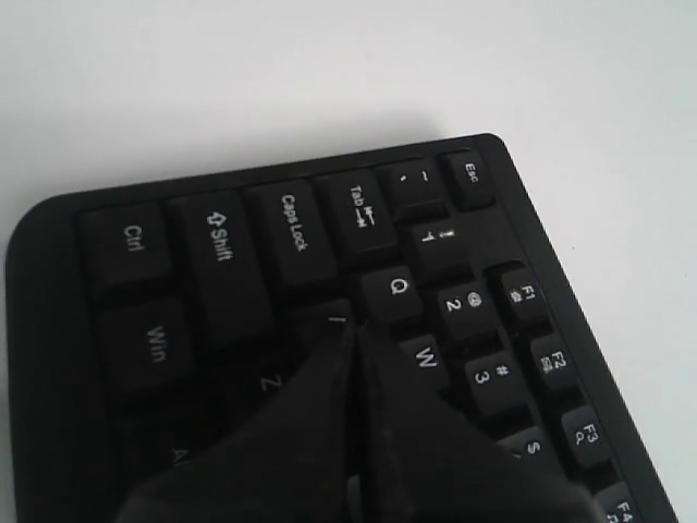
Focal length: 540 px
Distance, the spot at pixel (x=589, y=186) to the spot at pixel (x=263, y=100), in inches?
4.9 in

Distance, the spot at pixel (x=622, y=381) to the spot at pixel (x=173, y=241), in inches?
5.7 in

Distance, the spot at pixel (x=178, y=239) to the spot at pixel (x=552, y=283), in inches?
4.0 in

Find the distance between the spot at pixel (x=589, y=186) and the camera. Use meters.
0.204 m

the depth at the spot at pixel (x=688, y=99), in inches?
9.8 in

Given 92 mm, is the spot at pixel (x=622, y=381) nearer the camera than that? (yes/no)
no

